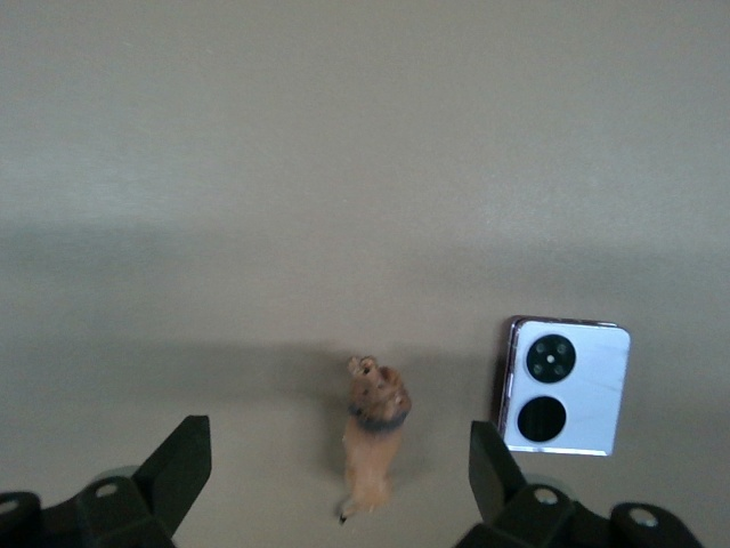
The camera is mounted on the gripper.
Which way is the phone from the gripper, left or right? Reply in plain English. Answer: Right, judging by the image.
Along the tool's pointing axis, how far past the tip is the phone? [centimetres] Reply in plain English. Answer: Something like 10.5 centimeters.
